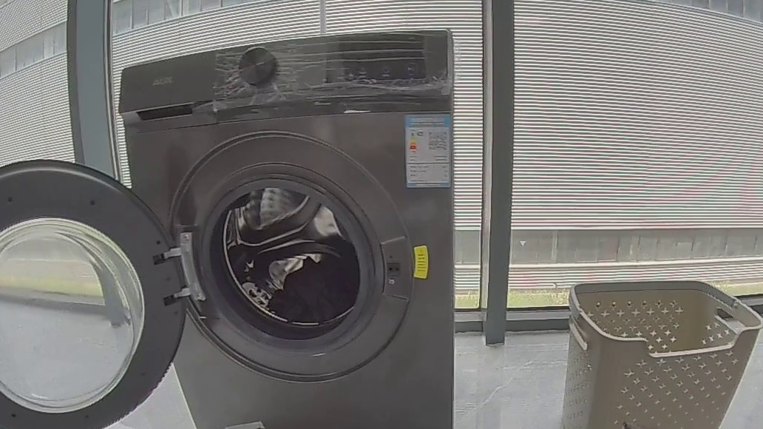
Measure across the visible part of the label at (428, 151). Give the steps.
Physical size ≈ 10.7 cm
Edges: (428, 115), (428, 187)
Size in pixels = 187 − 115 = 72 px
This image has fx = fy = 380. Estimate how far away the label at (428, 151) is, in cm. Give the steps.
Depth = focal length × physical size ÷ size in pixels = 380 × 10.7 ÷ 72 = 56.5 cm
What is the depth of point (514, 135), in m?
1.045
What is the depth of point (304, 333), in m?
0.687
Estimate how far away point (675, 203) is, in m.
1.221
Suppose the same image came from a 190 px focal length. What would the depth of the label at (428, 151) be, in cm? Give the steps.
Depth = focal length × physical size ÷ size in pixels = 190 × 10.7 ÷ 72 = 28.2 cm
